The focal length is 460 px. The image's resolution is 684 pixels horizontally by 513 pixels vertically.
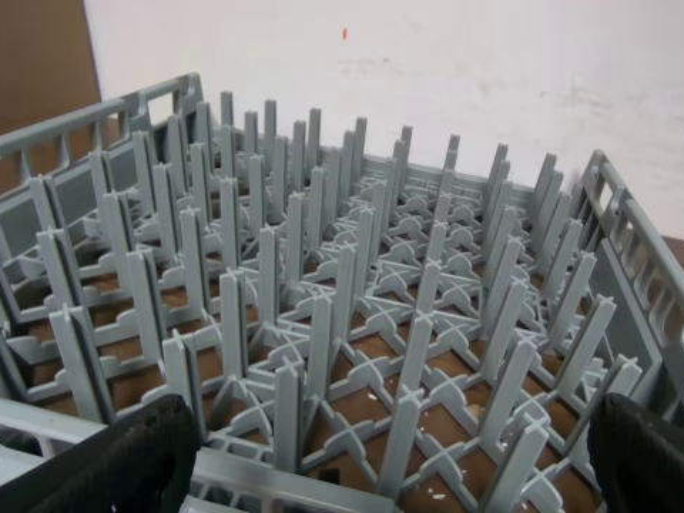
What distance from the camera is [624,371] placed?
0.831ft

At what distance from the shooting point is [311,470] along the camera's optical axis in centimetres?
24.8

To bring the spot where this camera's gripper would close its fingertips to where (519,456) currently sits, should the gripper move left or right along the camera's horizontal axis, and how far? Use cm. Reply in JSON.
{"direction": "right", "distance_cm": 6.6}

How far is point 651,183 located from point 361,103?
0.367m

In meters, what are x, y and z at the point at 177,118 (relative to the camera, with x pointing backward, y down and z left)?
(-0.540, -0.155, 0.184)

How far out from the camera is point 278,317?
0.340m

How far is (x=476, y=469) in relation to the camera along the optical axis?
0.259m

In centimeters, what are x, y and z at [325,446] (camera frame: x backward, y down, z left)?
(-25.1, 10.3, 0.8)

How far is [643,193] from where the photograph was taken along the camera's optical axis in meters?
0.527

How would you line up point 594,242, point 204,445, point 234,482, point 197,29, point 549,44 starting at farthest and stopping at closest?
point 197,29 > point 549,44 > point 594,242 > point 204,445 > point 234,482

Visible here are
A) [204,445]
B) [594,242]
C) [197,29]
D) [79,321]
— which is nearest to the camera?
[79,321]

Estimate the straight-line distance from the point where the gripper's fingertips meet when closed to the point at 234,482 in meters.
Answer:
0.088

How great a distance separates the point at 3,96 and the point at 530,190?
0.618 meters

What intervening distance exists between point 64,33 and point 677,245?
807mm

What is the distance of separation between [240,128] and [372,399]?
0.446 meters

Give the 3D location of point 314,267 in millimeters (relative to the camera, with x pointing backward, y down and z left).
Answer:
(-412, 9, 23)

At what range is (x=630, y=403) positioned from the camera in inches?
3.14

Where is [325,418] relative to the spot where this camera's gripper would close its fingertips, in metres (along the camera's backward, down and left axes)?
(-0.178, 0.061, 0.017)

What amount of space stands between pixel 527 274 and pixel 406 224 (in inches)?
5.09

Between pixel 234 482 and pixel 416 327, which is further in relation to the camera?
pixel 416 327

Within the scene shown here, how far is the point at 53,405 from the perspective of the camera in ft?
0.916

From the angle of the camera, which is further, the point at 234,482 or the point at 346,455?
the point at 346,455

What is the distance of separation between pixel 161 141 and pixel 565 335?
45.3 centimetres

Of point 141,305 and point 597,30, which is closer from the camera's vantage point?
point 141,305

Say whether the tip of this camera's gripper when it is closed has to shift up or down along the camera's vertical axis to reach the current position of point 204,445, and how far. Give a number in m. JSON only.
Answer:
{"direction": "down", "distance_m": 0.066}

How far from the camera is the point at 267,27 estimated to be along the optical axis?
573 mm

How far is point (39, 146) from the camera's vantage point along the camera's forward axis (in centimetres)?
40.9
